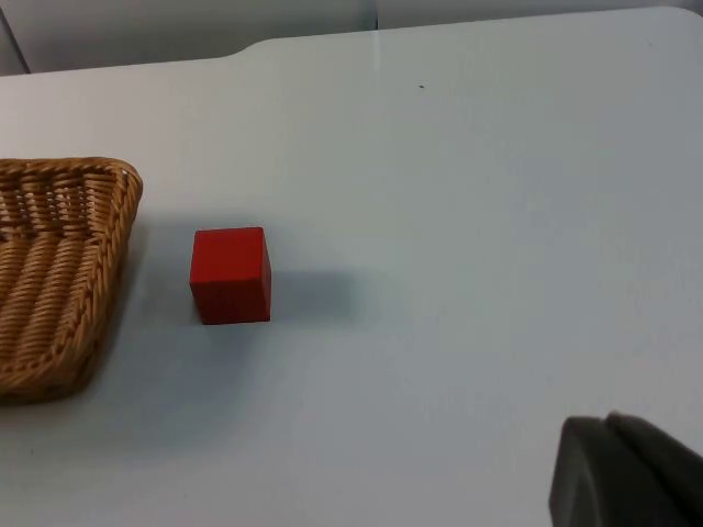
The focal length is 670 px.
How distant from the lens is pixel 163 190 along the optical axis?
587 millimetres

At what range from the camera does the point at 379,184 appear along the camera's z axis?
1.902ft

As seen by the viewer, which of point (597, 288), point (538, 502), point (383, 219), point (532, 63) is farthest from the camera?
point (532, 63)

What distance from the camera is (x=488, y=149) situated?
60.5 cm

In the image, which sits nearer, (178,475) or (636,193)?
(178,475)

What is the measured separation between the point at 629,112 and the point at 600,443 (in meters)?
0.60

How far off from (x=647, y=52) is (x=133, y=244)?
547 mm

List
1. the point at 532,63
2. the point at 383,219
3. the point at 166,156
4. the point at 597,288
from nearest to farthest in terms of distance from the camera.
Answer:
the point at 597,288, the point at 383,219, the point at 166,156, the point at 532,63

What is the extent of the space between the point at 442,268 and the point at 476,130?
0.590ft

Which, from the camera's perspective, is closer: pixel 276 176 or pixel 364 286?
pixel 364 286

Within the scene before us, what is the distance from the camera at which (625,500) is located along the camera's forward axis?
0.09m

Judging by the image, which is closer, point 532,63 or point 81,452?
point 81,452

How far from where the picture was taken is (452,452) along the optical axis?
1.342ft

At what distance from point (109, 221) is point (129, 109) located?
0.25 meters

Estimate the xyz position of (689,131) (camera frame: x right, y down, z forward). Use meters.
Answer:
(0.305, -0.137, 0.608)

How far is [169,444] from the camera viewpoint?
0.42 meters

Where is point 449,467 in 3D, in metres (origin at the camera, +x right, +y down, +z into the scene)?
(0.060, 0.111, 0.403)

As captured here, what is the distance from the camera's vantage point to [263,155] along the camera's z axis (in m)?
0.61

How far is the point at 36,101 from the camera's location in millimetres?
689

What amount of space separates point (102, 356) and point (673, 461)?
0.43 meters

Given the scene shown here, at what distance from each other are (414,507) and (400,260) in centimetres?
19.7

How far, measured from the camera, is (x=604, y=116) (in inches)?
24.76

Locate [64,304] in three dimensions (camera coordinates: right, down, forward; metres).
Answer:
(-0.205, 0.016, 0.483)
